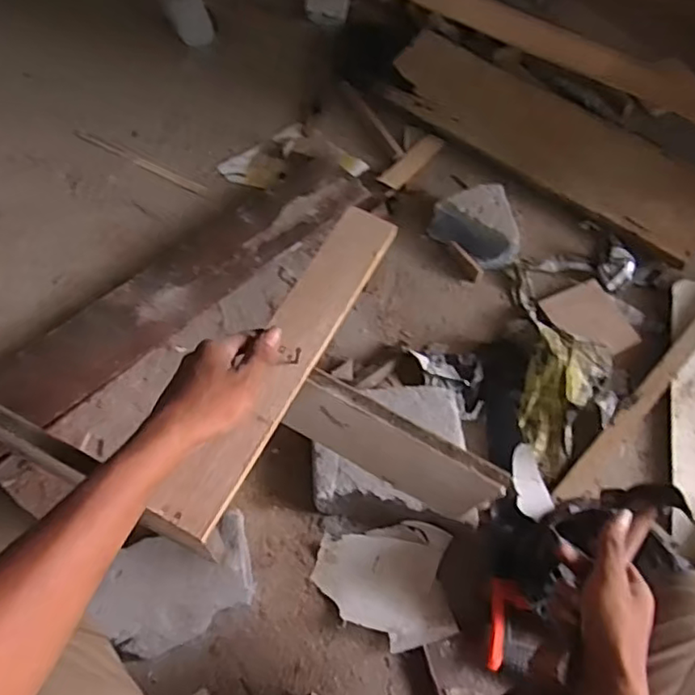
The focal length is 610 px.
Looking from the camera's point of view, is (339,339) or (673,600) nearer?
(673,600)

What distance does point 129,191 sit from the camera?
1059 millimetres

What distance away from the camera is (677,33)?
4.112 ft

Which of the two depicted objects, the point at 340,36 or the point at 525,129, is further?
the point at 340,36

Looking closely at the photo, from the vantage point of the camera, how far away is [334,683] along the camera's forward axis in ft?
2.312

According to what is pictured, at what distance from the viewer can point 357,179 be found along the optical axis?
106.4 cm

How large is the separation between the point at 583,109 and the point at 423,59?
12.53 inches

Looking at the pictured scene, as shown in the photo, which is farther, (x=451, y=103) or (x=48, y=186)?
(x=451, y=103)

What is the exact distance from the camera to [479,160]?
1.115 metres

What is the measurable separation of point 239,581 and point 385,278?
0.516m

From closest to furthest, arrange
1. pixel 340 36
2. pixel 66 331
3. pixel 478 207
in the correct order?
pixel 66 331, pixel 478 207, pixel 340 36

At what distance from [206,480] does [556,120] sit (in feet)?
3.223

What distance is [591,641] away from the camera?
456 millimetres

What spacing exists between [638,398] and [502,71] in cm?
68.6

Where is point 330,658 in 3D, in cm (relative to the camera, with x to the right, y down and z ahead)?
(-1.9, 36.5, 71.7)

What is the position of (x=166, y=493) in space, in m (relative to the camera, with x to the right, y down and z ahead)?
(-0.138, 0.111, 0.464)

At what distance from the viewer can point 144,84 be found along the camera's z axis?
1196mm

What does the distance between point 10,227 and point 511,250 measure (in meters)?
0.819

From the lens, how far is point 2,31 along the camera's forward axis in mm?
1203

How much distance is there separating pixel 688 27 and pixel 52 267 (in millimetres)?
1313

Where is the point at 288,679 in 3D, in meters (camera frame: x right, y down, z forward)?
(-0.068, 0.384, 0.706)

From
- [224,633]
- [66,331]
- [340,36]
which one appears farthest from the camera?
[340,36]

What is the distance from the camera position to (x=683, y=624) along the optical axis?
50.2 centimetres
